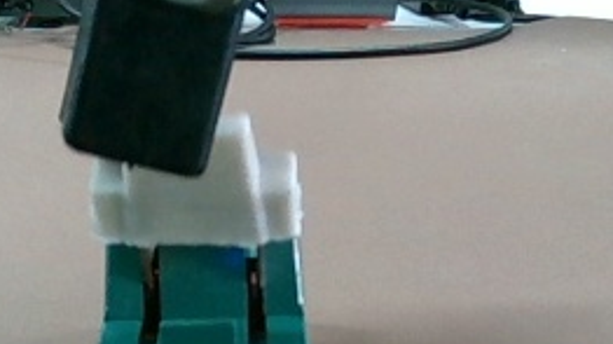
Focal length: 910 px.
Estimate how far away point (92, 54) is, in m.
0.160
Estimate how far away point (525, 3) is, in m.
0.753
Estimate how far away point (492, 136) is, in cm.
41.0
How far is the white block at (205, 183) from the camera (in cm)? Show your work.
Real span ≈ 4.3 cm
Edges: (92, 183), (300, 183)
Span in pixels = 300 - 92 = 208 px
Depth = focal length × real span / span in pixels = 910 × 4.3 / 208 = 18.8 cm
